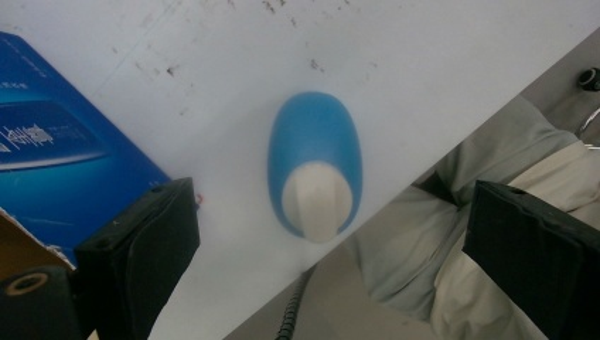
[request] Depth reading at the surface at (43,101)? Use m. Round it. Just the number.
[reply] 0.26
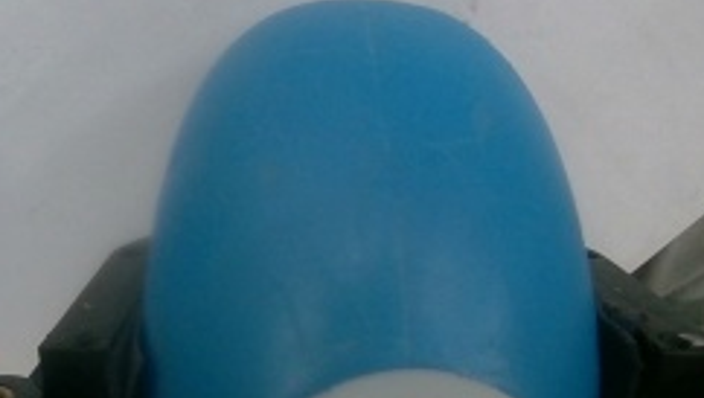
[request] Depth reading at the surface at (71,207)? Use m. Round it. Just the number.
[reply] 0.21
